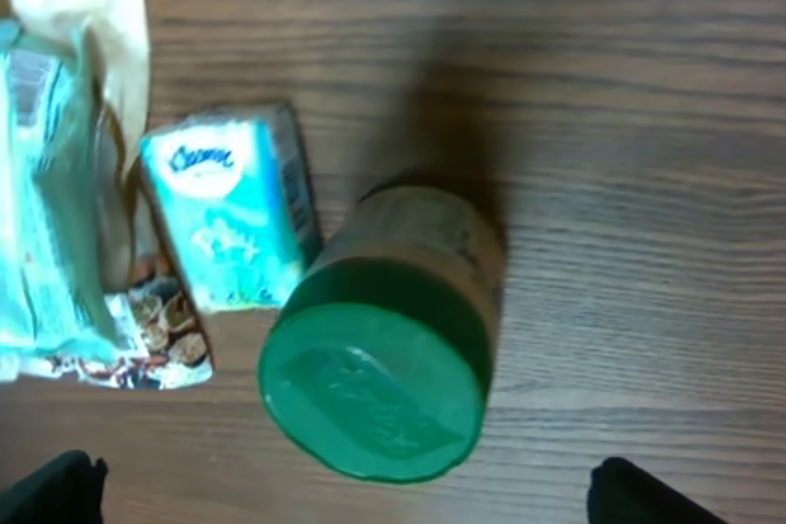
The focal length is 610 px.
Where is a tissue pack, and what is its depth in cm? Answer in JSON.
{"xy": [227, 203], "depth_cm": 21.8}
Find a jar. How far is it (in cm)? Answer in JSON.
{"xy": [376, 379], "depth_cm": 16.4}
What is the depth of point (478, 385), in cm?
15.7
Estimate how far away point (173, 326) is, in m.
0.274
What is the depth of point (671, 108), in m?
0.188
